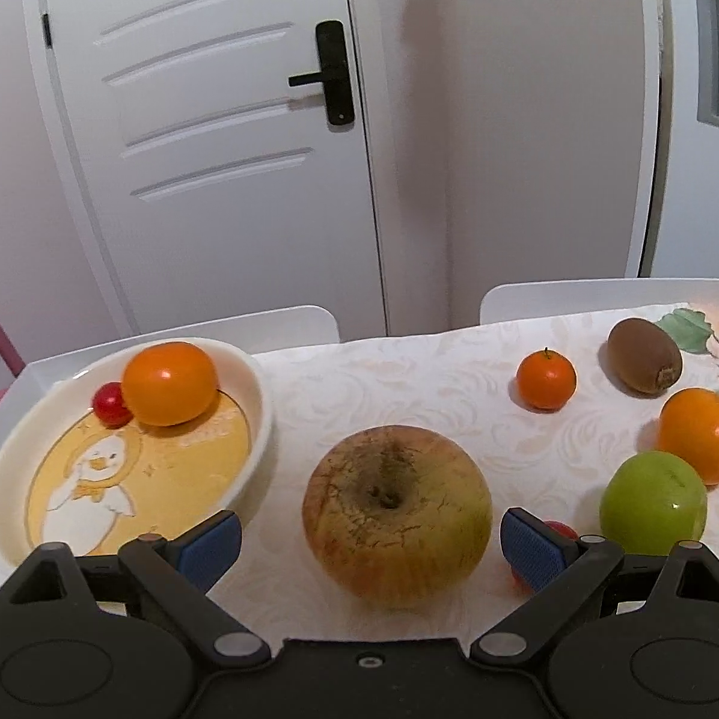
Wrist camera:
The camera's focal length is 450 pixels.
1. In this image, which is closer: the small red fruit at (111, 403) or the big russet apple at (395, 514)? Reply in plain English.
That's the big russet apple.
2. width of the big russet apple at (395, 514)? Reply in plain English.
Best guess: 6.5 cm.
